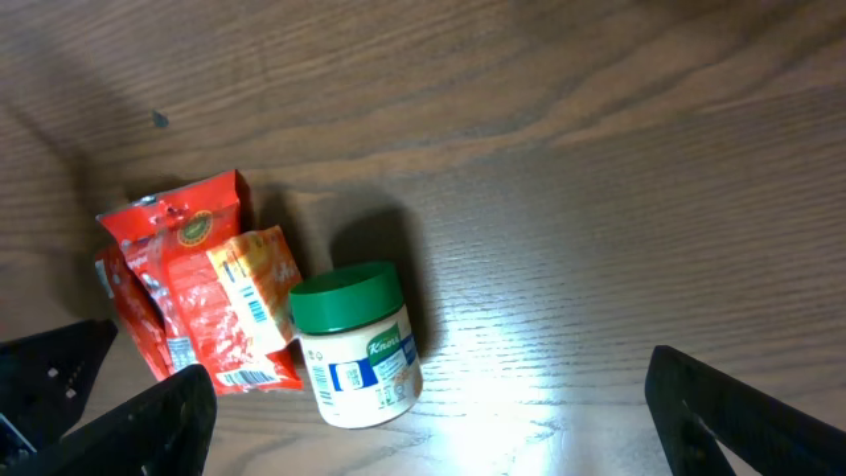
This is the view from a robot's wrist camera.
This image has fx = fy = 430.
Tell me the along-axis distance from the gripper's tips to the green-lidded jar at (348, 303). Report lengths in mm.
124 mm along the approach axis.
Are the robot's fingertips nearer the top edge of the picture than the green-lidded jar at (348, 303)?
No.
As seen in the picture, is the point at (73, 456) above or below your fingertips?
The point at (73, 456) appears below the fingertips in the picture.
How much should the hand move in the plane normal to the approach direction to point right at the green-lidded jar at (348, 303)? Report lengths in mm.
Go 39 mm to the left and 58 mm down.
